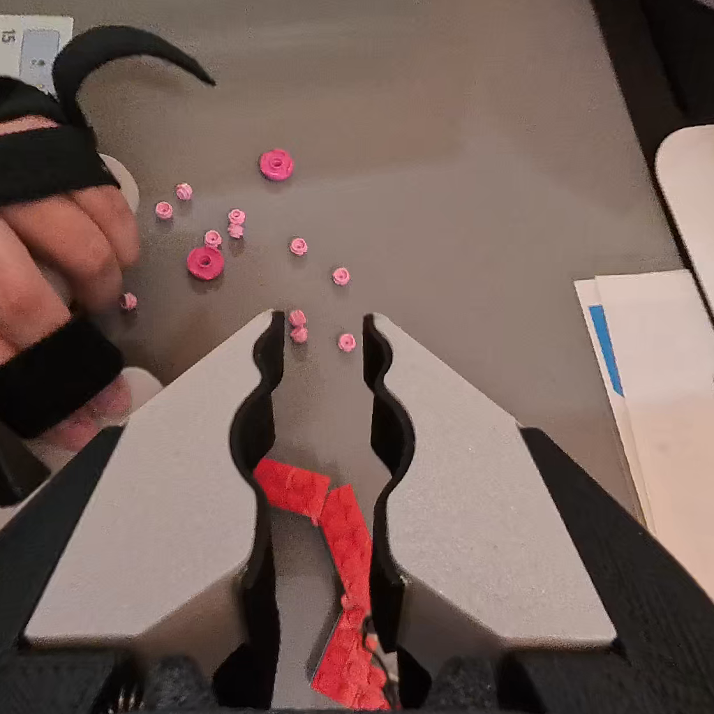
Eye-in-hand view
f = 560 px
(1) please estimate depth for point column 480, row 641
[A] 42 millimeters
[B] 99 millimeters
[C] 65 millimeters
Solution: [C]
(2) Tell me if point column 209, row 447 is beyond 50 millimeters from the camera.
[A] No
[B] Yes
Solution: [B]
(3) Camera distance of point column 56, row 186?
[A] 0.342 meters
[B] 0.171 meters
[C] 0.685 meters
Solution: [B]
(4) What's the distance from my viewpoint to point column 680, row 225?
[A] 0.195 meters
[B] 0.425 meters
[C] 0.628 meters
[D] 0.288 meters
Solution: [D]
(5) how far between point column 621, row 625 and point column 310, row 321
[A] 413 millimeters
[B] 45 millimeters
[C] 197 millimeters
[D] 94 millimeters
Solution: [C]
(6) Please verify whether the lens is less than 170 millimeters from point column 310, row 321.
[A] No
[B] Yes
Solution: [A]
